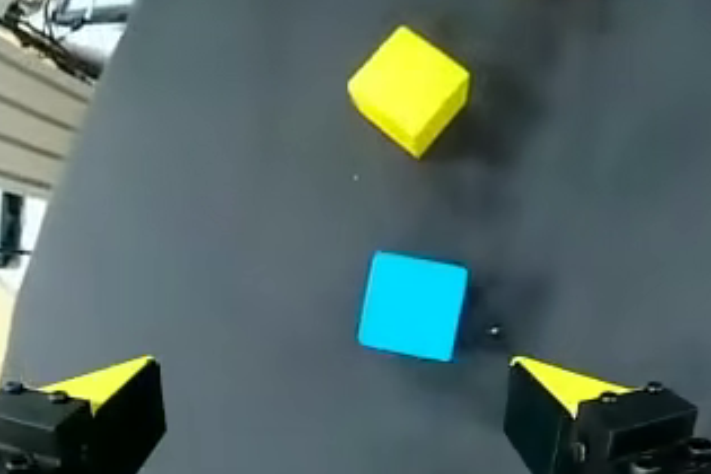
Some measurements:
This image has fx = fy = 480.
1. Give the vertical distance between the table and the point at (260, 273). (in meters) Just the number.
0.000
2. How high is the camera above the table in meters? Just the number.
0.177
